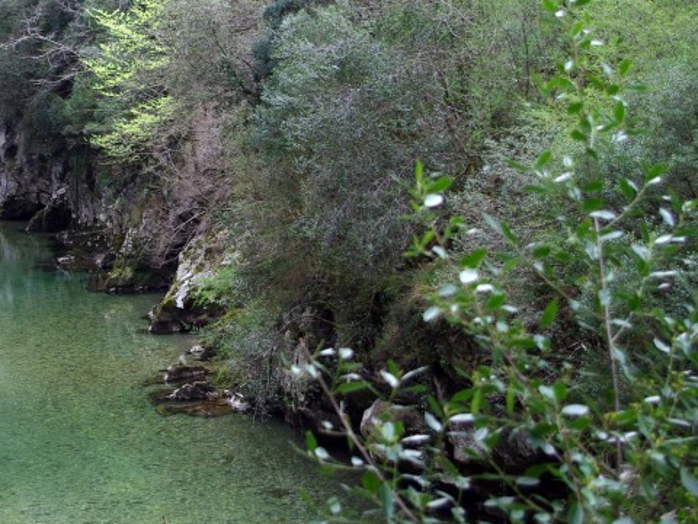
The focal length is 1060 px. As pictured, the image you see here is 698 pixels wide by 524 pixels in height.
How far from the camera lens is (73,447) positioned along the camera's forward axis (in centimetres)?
1684

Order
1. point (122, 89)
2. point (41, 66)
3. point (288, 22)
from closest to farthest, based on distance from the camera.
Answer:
point (288, 22) < point (122, 89) < point (41, 66)

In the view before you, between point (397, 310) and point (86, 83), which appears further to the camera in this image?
point (86, 83)

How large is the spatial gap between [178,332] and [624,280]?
17.4 meters

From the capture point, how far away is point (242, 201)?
60.6 feet

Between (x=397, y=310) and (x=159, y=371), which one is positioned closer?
(x=397, y=310)

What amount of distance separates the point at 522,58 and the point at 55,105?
23.5 m

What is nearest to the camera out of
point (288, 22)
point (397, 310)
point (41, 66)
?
point (397, 310)

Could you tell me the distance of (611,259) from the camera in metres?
3.57

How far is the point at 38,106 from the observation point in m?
36.7

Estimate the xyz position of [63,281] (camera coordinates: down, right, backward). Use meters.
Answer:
(0.61, -8.63, -31.50)

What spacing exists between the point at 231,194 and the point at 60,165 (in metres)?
21.2

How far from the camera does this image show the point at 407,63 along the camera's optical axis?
53.5 feet

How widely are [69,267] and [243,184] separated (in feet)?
54.7

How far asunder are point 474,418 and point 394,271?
44.4 ft

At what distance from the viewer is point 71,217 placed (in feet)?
132

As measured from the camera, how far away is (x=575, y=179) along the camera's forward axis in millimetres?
3139

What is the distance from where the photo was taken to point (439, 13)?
17.0 m

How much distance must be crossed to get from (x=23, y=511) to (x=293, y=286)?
5.63 m

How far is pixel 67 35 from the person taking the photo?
3533 centimetres

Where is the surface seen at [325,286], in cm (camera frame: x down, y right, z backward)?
(39, -40, -1734)

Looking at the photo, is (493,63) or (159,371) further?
(159,371)

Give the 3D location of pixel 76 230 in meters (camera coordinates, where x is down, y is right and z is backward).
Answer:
(-1.15, -10.13, -38.75)
